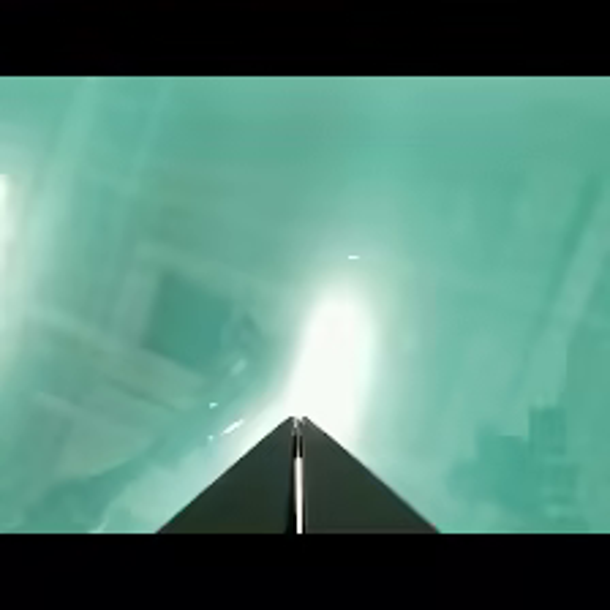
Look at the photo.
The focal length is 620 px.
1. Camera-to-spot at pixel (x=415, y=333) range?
It's roughly 38.2 centimetres from the lens.
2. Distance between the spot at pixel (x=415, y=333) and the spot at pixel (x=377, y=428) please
Just about 6.3 centimetres.
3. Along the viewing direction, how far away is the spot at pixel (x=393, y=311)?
Around 38.6 centimetres.
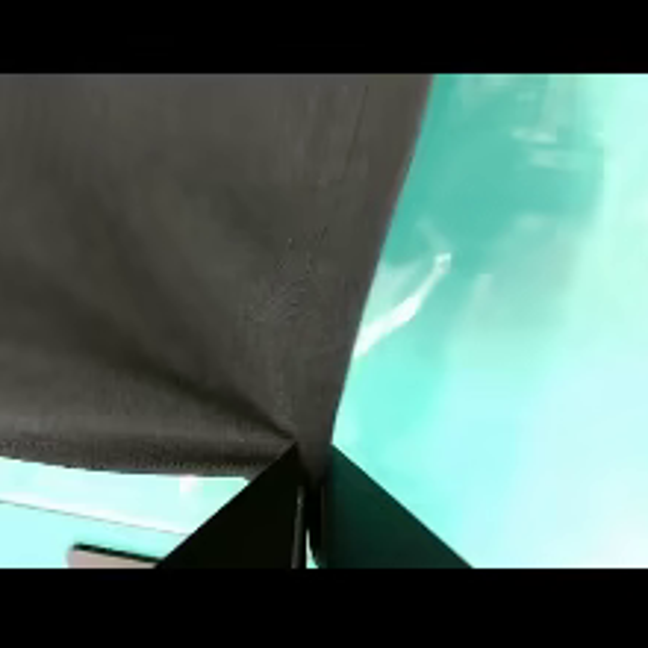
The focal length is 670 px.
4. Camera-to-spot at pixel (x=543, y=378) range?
It's roughly 25.1 centimetres from the lens.
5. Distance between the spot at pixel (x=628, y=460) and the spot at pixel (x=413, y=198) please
Just about 13.1 centimetres.
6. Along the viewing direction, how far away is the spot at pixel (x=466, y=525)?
Around 28.6 centimetres.
